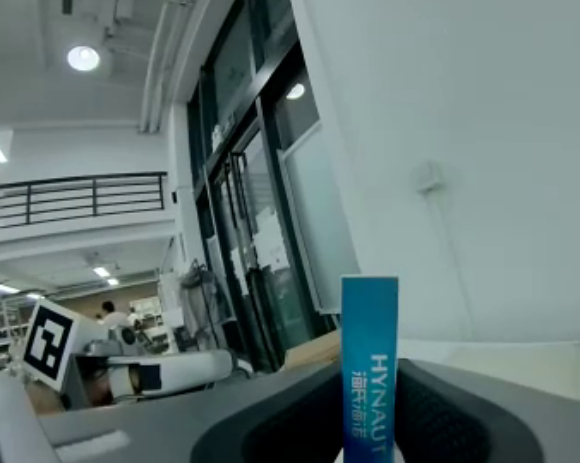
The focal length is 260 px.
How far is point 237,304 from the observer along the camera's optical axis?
3.347m

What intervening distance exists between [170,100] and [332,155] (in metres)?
5.531

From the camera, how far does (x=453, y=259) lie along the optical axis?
645mm

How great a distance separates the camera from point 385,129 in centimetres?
82.0

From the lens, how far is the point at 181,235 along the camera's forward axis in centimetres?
460.0

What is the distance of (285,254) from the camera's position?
216.2cm

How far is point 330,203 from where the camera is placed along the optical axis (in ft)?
5.501

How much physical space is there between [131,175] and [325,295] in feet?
17.387

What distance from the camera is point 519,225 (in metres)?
0.474

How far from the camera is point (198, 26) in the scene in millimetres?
3525

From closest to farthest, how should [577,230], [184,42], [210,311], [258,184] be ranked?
[577,230] < [258,184] < [210,311] < [184,42]

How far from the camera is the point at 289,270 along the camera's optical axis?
84.38 inches

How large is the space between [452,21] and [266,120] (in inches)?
72.34

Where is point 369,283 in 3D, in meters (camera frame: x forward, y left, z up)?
(0.092, -0.029, -0.020)

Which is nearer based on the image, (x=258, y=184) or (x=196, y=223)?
(x=258, y=184)

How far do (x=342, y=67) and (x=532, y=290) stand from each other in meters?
1.080

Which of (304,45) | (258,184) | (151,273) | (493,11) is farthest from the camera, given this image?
(151,273)

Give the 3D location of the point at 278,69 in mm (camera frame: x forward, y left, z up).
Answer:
(1940, 146, 1297)

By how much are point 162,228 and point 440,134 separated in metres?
5.525

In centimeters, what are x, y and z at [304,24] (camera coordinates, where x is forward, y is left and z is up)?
(117.4, -1.4, 108.6)

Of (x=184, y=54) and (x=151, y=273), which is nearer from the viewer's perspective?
(x=184, y=54)

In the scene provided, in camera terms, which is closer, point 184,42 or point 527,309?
point 527,309

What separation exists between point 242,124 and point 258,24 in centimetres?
121.4
